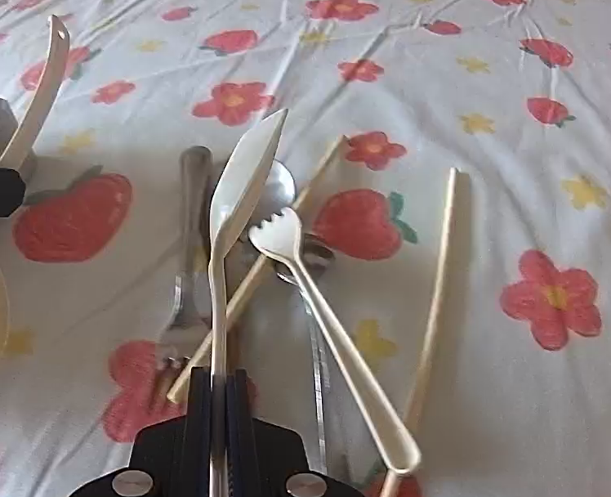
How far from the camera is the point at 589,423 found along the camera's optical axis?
0.607ft

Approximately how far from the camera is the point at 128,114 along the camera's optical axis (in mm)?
349

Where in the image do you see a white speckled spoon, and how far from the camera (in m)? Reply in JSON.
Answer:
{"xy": [238, 185], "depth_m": 0.150}

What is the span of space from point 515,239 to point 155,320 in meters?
0.189

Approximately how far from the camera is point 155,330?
0.745 feet

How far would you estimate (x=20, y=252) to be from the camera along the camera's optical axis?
265 millimetres

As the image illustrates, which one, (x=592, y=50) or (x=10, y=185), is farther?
(x=592, y=50)

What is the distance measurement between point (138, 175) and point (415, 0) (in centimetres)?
33.3

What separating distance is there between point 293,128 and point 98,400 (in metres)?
0.204

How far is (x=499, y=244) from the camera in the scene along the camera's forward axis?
0.250 m

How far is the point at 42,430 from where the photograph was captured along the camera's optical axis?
0.193 meters

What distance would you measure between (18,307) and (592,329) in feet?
0.970

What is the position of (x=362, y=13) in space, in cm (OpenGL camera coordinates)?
(5.9, 21.7, -43.2)

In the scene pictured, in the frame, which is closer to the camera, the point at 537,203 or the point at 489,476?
the point at 489,476

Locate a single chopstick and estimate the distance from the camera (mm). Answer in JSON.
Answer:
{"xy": [434, 324], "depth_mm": 221}

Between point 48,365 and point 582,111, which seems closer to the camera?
point 48,365

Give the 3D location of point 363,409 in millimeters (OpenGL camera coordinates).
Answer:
(25, -65, -197)

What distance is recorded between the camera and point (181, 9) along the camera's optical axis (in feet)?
1.562

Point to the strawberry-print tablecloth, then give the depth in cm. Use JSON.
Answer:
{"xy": [589, 103], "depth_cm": 33.1}

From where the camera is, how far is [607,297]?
224 millimetres
